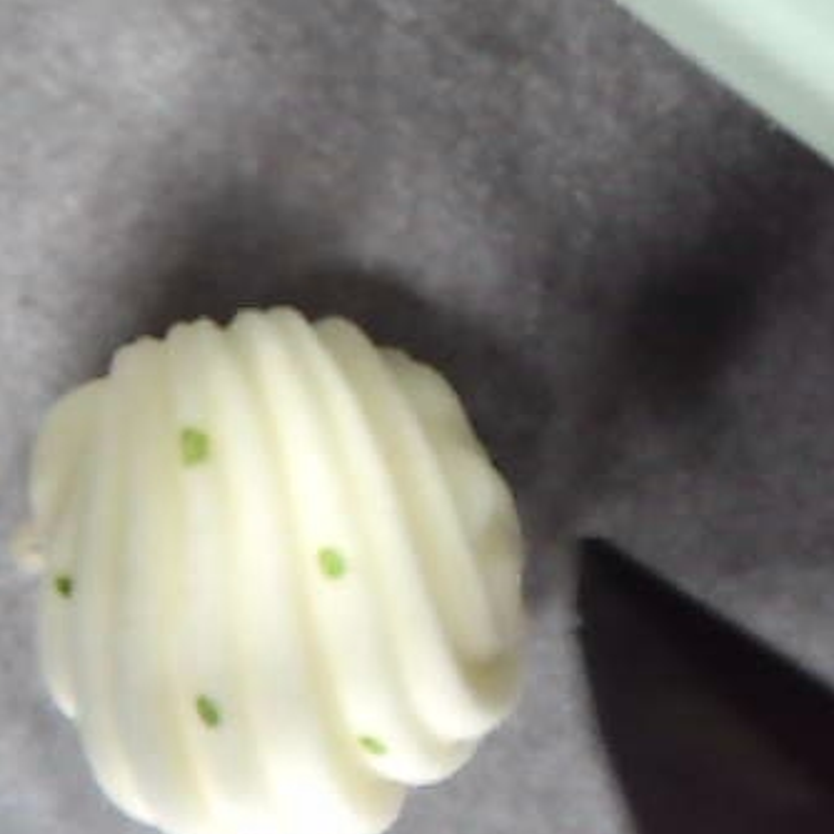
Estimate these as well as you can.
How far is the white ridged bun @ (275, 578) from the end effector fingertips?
~21 millimetres

